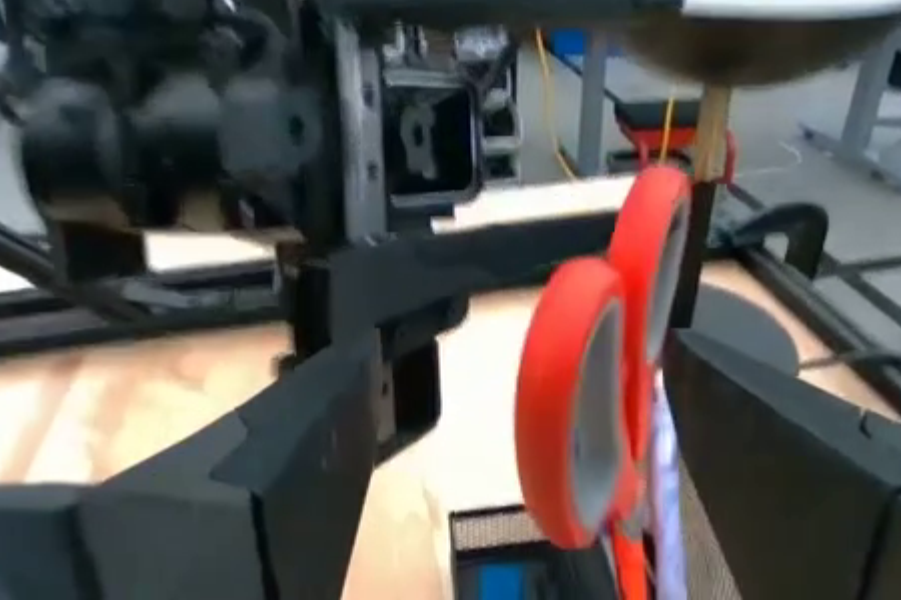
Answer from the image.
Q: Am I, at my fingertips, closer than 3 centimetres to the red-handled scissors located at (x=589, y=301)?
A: yes
